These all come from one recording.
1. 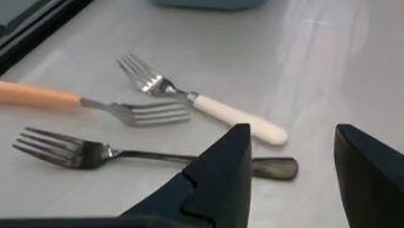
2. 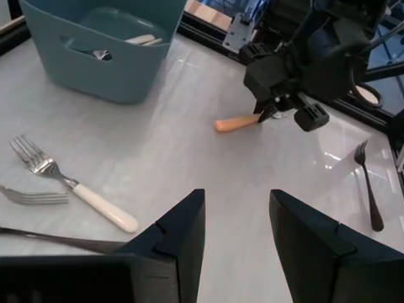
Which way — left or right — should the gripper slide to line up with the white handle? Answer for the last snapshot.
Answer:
Left.
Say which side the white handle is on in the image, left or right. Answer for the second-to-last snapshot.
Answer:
Right.
